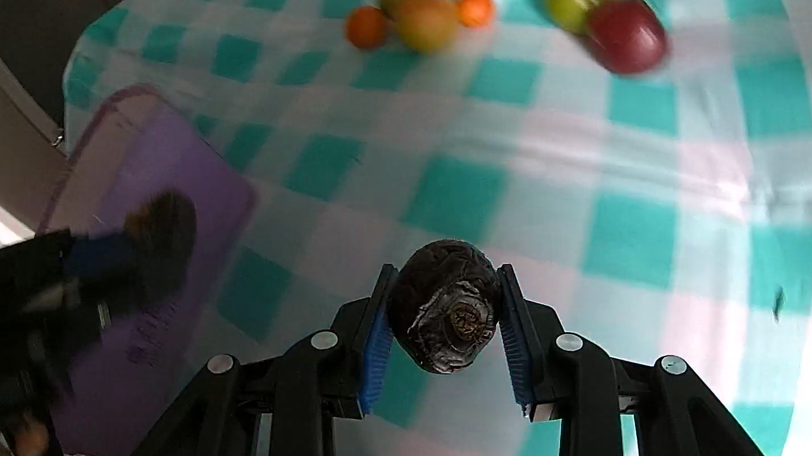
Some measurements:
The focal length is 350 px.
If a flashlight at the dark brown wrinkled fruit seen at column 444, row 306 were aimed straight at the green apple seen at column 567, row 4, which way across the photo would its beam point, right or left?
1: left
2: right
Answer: 2: right
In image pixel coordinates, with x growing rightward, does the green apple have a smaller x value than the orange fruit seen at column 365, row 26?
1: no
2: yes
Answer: 1: no
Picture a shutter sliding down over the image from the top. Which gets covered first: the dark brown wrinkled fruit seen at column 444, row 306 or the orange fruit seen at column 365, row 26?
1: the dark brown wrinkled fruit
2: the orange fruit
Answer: 2: the orange fruit
